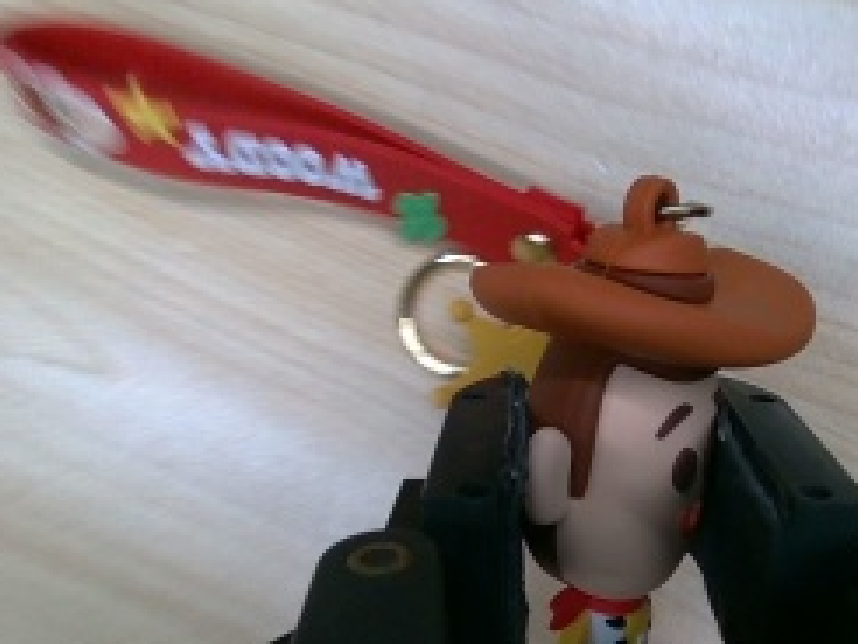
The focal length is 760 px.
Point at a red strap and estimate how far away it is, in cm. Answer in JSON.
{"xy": [166, 110], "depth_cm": 13.4}
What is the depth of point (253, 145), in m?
0.136
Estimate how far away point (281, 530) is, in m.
0.150
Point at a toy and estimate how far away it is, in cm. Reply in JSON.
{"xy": [667, 309], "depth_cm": 8.7}
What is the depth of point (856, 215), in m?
0.141
